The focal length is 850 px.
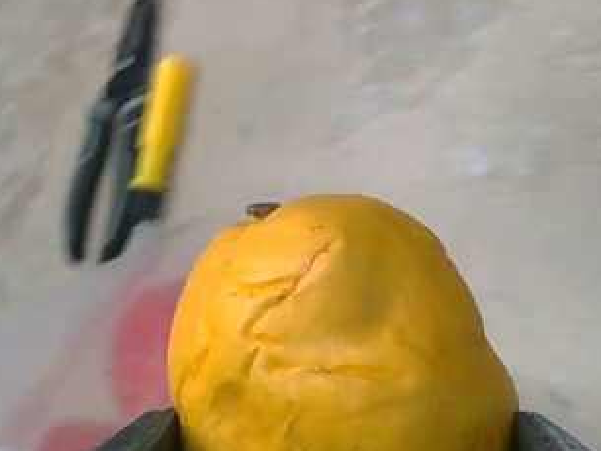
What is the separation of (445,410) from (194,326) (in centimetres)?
4.2

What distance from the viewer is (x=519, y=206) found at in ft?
1.232

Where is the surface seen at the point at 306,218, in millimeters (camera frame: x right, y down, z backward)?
(1, -1, -138)

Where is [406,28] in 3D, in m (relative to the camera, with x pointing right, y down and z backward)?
(0.055, -0.102, -0.435)

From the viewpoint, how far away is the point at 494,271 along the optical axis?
1.230ft

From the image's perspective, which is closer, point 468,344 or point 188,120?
point 468,344

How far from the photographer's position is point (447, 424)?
125mm

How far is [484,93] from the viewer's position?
0.399 meters

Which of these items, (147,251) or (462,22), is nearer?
(462,22)

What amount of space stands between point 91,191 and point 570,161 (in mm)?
300

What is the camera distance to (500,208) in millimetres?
381

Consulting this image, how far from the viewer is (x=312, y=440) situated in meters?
0.124

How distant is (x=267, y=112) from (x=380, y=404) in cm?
36.4

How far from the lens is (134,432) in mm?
125

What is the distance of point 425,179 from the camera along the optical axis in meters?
0.406

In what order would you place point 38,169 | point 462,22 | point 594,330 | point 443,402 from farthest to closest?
point 38,169 → point 462,22 → point 594,330 → point 443,402

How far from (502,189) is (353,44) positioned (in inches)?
4.88

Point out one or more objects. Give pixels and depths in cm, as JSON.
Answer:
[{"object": "wrinkled yellow-orange toy fruit", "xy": [339, 348], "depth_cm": 12.7}]
